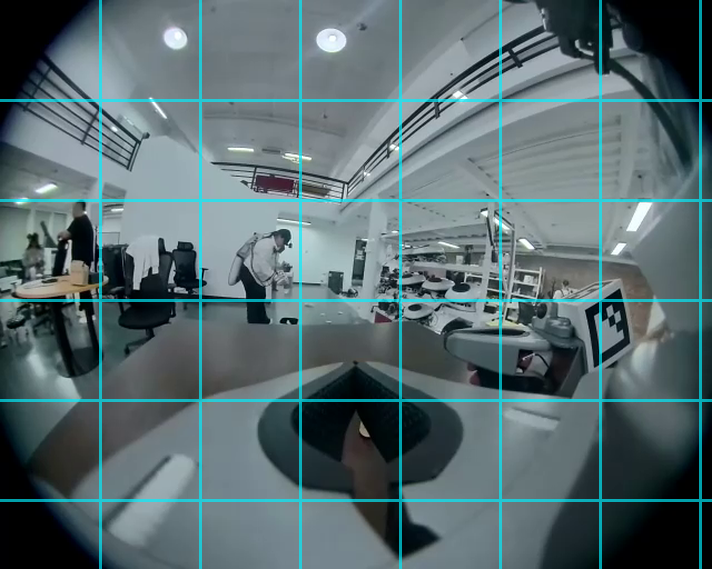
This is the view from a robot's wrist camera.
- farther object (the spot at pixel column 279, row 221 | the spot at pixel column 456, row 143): the spot at pixel column 279, row 221
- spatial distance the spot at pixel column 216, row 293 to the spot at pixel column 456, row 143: 4.4 m
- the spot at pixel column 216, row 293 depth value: 2.8 m
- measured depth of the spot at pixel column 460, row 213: 3.6 m
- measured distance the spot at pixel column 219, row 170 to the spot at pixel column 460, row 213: 5.4 m
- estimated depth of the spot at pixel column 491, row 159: 1.5 m
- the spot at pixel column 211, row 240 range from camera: 2.7 m
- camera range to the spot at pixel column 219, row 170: 2.5 m
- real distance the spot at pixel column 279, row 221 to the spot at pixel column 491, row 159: 5.6 m
